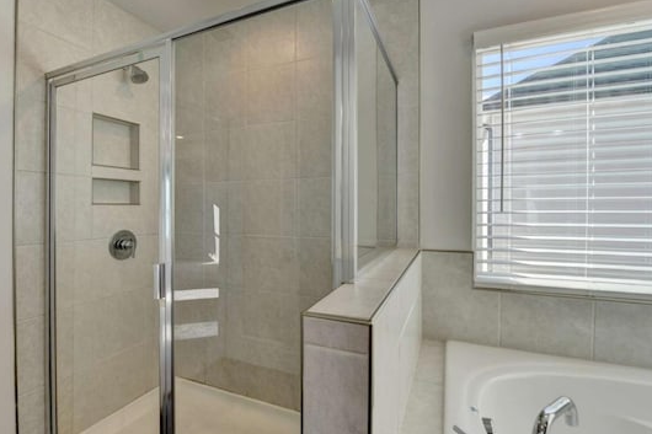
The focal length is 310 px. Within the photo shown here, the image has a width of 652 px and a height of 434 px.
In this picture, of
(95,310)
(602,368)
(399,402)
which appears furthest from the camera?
(95,310)

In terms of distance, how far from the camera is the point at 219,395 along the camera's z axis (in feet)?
5.14

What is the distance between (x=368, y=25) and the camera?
3.45 ft

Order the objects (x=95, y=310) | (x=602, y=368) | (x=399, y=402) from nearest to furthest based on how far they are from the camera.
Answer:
(x=399, y=402), (x=602, y=368), (x=95, y=310)

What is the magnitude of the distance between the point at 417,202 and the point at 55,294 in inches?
66.4

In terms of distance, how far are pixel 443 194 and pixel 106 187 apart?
1.56m

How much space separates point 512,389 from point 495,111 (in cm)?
108

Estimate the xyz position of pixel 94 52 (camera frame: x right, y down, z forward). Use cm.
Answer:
(-116, -83, 155)

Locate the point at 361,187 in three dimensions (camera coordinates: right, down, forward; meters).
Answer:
(0.10, -0.09, 0.95)

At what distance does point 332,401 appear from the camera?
575mm

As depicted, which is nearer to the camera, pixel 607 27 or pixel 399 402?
pixel 399 402

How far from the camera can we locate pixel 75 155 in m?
1.41

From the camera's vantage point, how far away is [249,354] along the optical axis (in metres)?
1.58

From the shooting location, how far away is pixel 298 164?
1472 millimetres

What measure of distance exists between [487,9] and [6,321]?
2387 mm

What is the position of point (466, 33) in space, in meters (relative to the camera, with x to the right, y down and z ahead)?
(0.63, -0.82, 1.42)

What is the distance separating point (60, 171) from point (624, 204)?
229 cm

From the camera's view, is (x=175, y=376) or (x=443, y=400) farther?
(x=175, y=376)

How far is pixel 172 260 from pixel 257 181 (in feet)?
1.79

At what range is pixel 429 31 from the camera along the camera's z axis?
148cm

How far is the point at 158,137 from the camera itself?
4.18ft

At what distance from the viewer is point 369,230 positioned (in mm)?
1069
